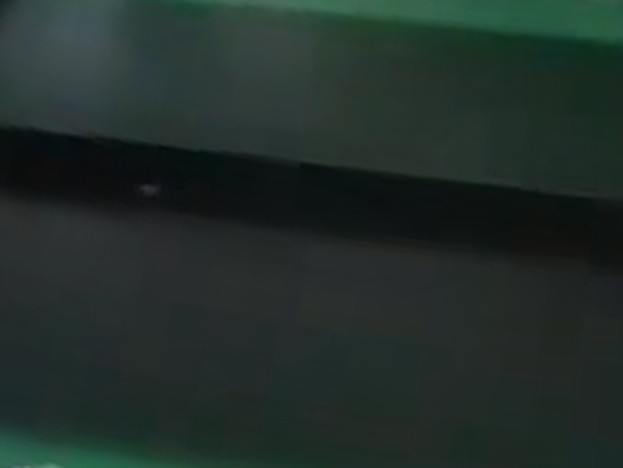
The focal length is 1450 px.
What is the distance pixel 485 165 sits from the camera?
872 mm

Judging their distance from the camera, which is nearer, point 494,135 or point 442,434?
point 442,434

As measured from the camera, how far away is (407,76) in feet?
2.884

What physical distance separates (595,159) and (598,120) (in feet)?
0.072

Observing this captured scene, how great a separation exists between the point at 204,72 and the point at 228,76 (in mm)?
16

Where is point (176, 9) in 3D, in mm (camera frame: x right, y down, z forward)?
(-85, -140, 912)

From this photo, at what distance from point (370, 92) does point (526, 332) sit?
304 mm

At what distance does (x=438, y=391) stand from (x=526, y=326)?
0.151 ft

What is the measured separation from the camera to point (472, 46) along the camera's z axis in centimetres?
86.5

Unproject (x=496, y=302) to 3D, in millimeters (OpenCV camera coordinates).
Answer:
(77, 29, 621)

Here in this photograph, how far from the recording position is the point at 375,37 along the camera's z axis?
886 millimetres

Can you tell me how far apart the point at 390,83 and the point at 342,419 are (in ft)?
1.079

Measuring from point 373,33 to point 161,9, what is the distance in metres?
0.135

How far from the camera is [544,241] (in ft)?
2.051

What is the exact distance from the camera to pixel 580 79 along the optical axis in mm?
846

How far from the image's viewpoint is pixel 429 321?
61.9 cm

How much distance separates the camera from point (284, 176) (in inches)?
25.97

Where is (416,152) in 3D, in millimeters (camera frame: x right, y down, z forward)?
(62, -48, 880)

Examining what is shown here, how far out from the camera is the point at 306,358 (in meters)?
0.610

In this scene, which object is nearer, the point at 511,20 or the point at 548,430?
the point at 548,430

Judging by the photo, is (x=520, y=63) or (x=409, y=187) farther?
(x=520, y=63)
